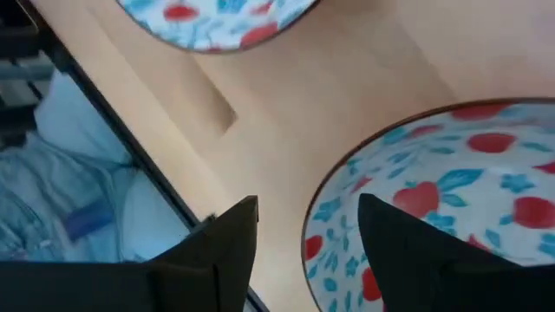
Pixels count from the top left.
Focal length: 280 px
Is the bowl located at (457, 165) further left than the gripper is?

no

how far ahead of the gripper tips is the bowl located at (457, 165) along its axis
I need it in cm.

1.6 centimetres from the fingertips.

